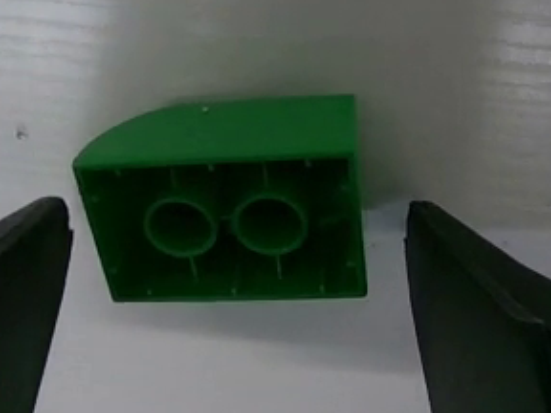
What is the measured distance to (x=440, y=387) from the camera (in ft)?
0.412

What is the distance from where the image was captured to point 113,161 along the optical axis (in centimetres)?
12.2

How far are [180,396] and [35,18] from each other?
0.103 metres

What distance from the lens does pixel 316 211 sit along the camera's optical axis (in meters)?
0.132

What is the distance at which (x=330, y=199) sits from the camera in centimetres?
13.0

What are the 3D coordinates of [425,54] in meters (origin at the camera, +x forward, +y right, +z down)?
(0.131, 0.026, -0.027)

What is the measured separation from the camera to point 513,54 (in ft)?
0.425

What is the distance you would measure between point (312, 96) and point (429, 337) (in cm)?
4.7

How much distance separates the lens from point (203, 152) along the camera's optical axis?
0.400 ft

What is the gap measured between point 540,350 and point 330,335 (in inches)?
3.81

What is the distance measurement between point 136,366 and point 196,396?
0.017 m

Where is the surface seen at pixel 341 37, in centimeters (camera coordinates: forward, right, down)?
(13.0, 1.2, -3.0)

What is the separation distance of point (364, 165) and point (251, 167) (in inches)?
1.08

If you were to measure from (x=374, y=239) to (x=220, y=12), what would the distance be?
0.058 m

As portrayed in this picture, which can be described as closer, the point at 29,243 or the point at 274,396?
the point at 29,243

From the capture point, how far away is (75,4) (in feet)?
0.430

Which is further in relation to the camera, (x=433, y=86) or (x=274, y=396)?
(x=274, y=396)

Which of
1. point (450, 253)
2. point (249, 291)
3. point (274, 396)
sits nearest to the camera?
point (450, 253)

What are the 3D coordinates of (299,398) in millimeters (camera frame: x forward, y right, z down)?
(189, 6, 46)

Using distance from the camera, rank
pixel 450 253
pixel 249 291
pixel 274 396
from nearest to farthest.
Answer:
pixel 450 253, pixel 249 291, pixel 274 396

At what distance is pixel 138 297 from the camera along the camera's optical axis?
0.140 meters

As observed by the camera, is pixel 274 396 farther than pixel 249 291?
Yes

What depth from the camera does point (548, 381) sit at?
0.257ft
